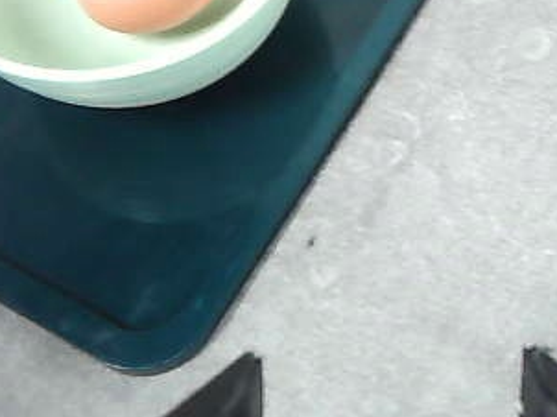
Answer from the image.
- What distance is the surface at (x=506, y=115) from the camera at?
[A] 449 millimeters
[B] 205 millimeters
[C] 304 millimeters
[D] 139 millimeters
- C
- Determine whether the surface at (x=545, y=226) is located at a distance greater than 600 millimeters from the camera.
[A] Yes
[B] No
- B
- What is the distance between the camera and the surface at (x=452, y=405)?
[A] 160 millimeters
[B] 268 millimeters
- B
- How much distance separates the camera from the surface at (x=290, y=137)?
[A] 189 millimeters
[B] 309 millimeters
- B
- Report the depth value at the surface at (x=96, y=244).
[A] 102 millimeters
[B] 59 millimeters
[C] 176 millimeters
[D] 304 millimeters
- D
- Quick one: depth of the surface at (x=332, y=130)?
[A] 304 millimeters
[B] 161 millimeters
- A
